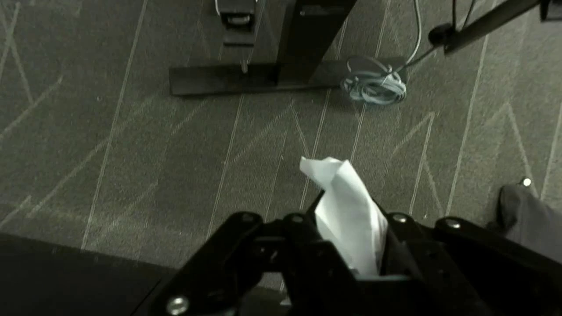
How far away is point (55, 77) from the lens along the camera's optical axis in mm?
843

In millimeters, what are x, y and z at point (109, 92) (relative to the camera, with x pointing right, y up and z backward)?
(-458, 179, -852)

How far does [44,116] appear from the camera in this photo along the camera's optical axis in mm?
839

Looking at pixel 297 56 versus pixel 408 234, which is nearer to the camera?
pixel 408 234

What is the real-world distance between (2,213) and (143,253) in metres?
0.371

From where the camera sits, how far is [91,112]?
33.36 inches

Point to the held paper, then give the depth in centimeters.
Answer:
(344, 206), 12.3 centimeters

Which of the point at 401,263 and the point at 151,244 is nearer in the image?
the point at 401,263

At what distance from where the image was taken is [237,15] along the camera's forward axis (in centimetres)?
20.1

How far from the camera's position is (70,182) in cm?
84.1

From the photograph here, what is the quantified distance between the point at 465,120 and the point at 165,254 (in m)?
0.913

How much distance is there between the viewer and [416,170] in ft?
2.982

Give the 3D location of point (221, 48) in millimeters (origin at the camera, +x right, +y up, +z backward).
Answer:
(-166, 304, -876)

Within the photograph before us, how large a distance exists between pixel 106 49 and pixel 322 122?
609 millimetres

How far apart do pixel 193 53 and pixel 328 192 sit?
842mm

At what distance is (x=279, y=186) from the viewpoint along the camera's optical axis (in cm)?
88.0

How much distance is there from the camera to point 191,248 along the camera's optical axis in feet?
2.822

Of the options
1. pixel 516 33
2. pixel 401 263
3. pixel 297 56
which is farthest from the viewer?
pixel 516 33
